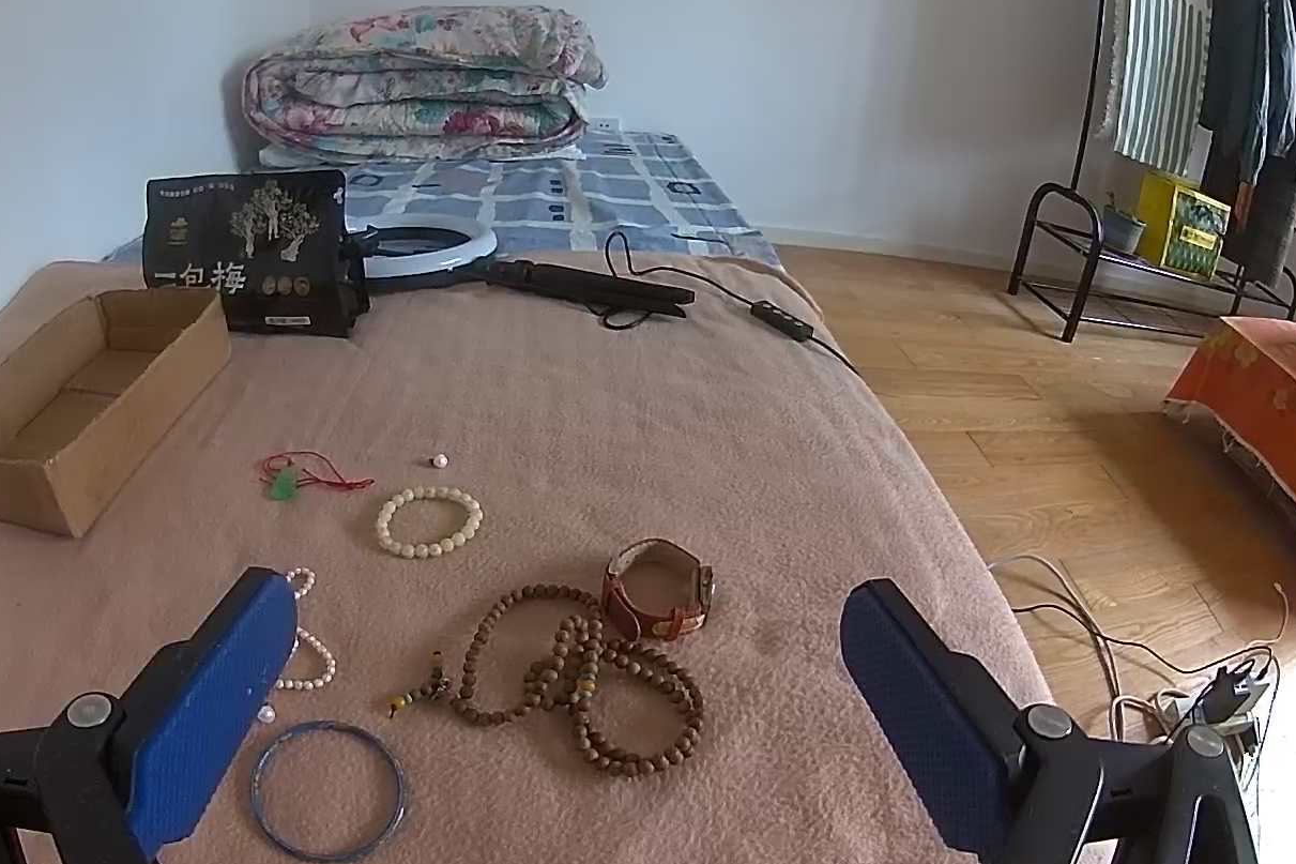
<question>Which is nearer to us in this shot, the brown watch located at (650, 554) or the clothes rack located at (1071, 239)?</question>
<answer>It's the brown watch.</answer>
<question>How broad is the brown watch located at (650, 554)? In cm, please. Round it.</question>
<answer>I'd put it at 6 cm.</answer>
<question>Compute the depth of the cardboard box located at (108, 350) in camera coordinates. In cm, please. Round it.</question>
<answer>Approximately 53 cm.</answer>
